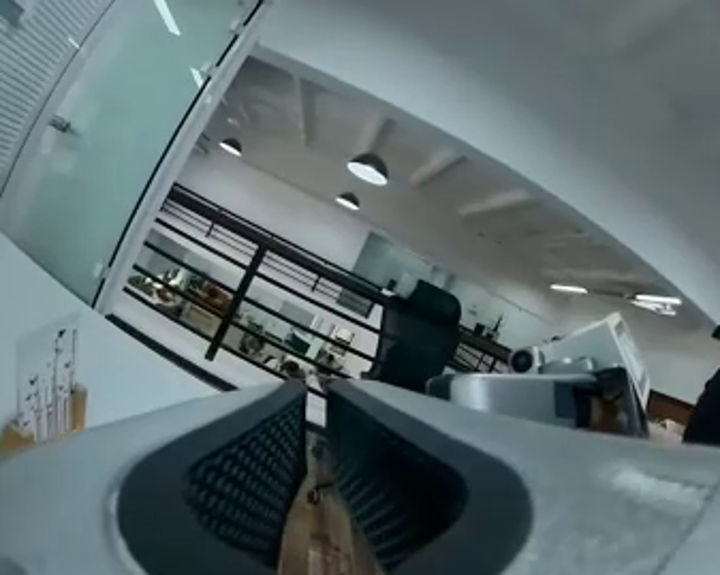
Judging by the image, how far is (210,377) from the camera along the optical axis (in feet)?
6.375

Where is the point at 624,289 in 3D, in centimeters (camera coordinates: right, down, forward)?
(456.7, 21.5, 485.6)

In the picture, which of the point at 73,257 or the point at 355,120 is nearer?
the point at 73,257

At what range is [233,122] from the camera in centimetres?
411.3

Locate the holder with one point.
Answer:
[43, 396]

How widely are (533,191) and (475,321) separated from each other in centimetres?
334.3

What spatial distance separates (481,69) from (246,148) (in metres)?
3.454

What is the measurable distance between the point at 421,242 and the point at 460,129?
2906 mm

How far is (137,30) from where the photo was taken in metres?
0.889

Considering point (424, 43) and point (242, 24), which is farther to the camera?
point (424, 43)

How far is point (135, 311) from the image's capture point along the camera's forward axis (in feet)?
6.443

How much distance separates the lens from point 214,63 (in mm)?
1500

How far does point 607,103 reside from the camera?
7.085 ft

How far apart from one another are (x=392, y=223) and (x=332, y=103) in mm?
1994

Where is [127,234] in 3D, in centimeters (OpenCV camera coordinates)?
(-136.1, -26.8, 159.4)

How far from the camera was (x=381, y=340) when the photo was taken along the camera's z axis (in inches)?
69.10

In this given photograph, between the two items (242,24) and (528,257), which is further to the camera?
(528,257)

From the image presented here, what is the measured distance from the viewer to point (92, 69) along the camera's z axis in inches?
32.65
